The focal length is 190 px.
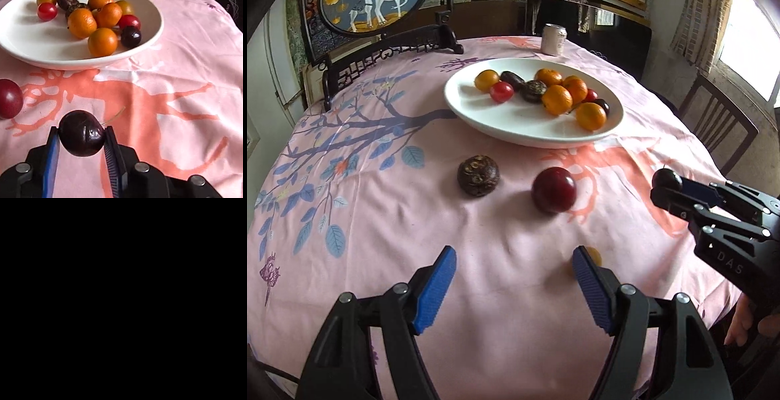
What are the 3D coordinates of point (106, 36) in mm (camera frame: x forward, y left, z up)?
(201, 15, 69)

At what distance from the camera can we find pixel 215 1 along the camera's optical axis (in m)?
0.408

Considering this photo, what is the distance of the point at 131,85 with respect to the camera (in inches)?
8.32

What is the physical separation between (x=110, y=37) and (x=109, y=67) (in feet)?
0.126

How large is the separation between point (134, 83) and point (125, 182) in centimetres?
14.7

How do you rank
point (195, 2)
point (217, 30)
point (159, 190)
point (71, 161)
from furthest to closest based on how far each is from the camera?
point (195, 2)
point (217, 30)
point (71, 161)
point (159, 190)

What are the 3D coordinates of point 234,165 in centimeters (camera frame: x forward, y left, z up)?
(16.1, -12.0, -6.8)

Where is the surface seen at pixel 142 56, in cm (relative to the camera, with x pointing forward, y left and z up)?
(24.3, -2.8, 5.5)

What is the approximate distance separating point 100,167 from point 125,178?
0.272 ft

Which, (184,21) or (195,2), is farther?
(195,2)

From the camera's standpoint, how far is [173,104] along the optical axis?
202 millimetres

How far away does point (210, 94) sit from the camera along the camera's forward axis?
0.216 metres

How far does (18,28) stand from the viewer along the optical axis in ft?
0.801

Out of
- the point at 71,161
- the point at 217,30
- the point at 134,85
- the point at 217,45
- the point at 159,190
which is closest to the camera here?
the point at 159,190

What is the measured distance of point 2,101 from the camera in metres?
0.148

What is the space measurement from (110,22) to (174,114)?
5.54 inches

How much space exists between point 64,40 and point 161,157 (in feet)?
0.625

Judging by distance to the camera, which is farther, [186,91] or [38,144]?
[186,91]

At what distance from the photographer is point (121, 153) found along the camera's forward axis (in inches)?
3.64

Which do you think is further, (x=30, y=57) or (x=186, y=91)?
(x=186, y=91)

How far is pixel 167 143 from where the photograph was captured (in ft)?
0.568

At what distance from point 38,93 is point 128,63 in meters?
0.115

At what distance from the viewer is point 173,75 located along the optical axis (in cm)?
22.7
